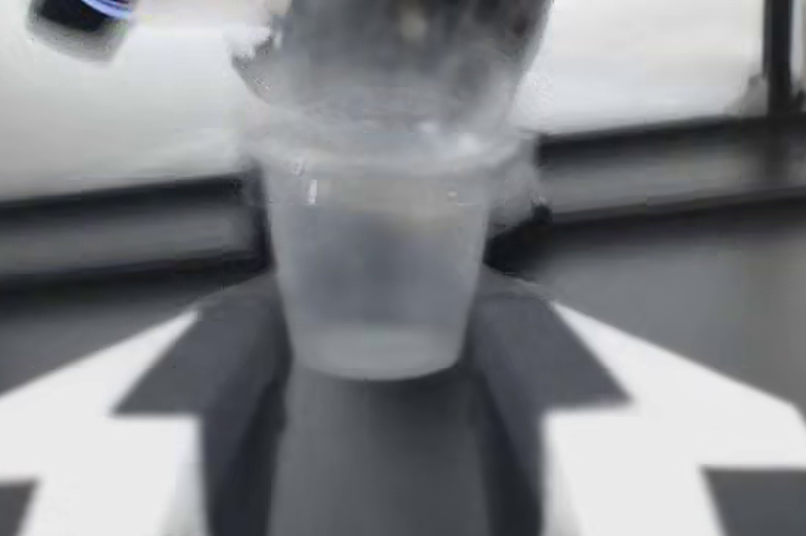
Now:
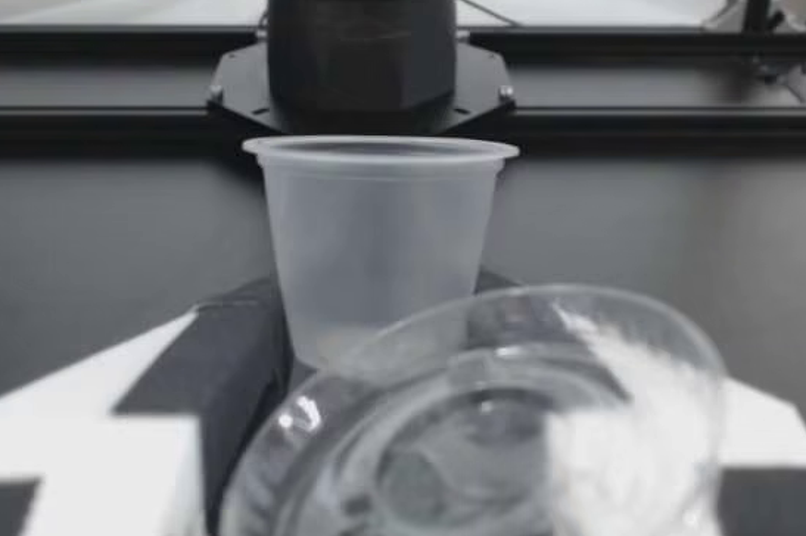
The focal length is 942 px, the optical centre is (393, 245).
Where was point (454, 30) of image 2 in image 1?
hidden
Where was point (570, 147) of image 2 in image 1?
[609, 247]
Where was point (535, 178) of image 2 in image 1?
[577, 281]
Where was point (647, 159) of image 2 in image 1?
[686, 250]
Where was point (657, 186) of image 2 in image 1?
[699, 275]
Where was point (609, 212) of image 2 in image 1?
[653, 307]
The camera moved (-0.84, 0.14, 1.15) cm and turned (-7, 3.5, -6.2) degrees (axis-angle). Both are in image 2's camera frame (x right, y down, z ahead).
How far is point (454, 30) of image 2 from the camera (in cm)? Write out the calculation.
Same point in image 1: hidden, so can't triangulate
Depth ≈ 61.7 cm
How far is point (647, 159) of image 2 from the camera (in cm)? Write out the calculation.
Same point in image 1: (686, 250)
Lens distortion: small
With the camera's turn undone = (686, 250) rotated by (7, -3.5, 6.2) degrees = (629, 164)
Parallax in x = 629 - 647 = -18 px
Pixels from centre = 629 - 393 = 236 px
Depth = (focal length × move right - pixels from centre × move ahead) / parallax = (942 × (-0.84) - 236 × 1.15) / (-18) = (-791.28 - 271.4) / (-18) = -1062.68 / (-18) = 59.0 cm
